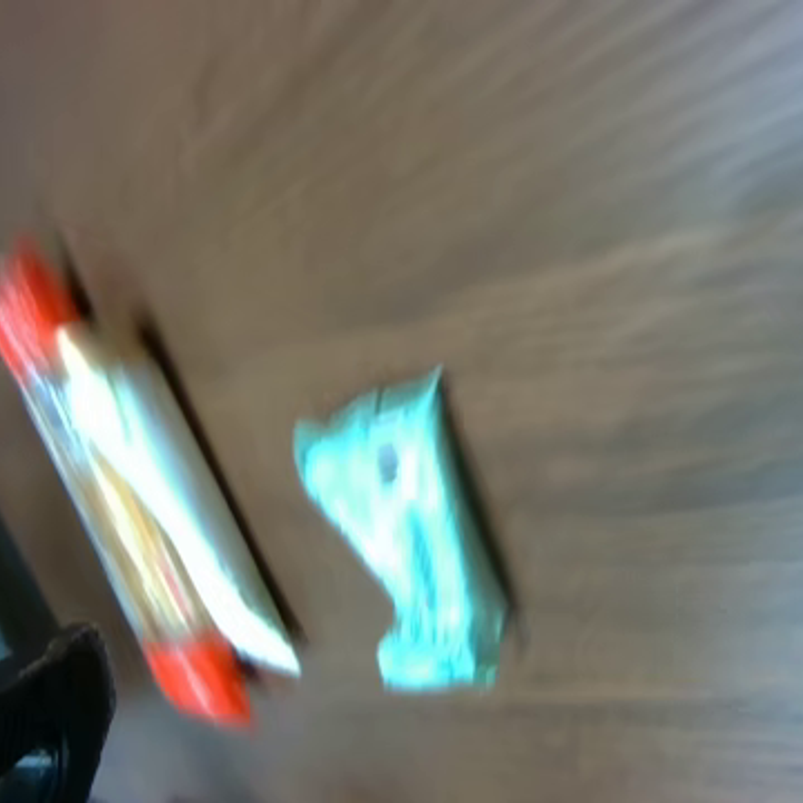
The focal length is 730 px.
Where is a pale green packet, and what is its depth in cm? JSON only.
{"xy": [378, 460], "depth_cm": 28.9}
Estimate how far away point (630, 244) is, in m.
0.220
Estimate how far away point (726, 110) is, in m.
0.191
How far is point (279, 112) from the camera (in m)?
0.283
